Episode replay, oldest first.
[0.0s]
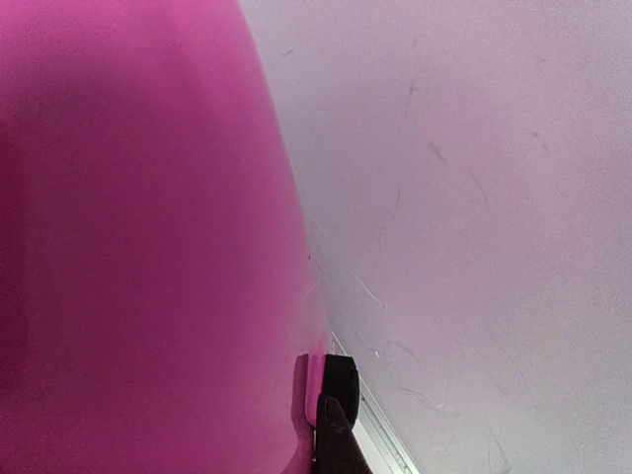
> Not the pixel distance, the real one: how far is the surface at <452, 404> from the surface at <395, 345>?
3.4 in
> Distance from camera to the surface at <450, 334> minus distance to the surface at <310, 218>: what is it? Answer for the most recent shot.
-7.3 in
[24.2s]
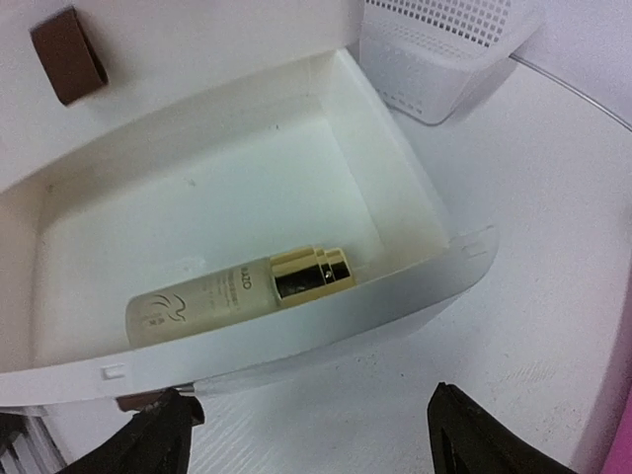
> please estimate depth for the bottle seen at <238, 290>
5.2 in
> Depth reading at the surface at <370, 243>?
7.3 in
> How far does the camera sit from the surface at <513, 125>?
12.4 in
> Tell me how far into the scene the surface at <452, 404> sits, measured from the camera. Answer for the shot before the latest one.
10.0 in
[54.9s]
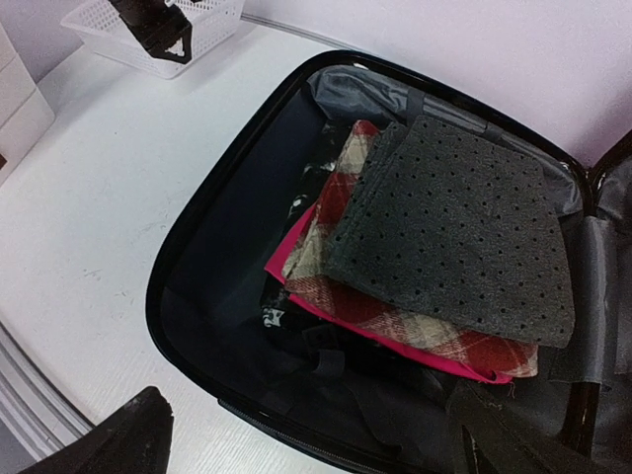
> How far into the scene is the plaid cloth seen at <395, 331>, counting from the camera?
10.4 in
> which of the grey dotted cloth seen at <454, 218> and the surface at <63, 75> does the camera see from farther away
the surface at <63, 75>
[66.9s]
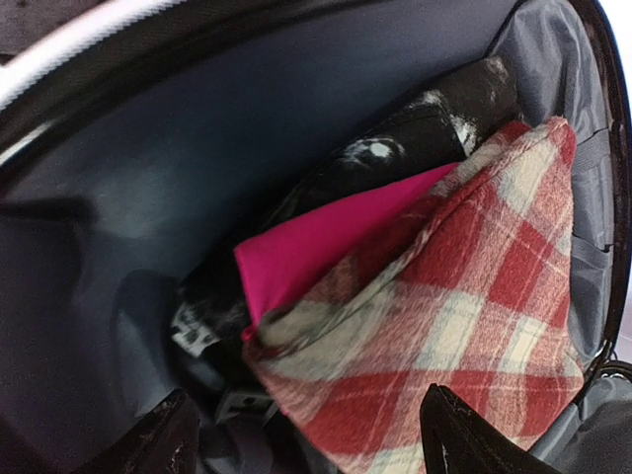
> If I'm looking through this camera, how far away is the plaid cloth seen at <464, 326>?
6.3 in
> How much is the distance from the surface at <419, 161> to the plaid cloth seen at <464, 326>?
3.5 in
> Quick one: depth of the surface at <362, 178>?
5.9 in
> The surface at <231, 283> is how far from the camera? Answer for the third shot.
13.2 in
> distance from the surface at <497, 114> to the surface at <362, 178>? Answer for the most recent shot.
4.2 in
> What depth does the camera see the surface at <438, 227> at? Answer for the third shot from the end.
4.4 in
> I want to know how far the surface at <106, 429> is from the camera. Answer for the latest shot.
4.5 in
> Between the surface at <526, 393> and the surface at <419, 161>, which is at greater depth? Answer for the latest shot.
the surface at <526, 393>
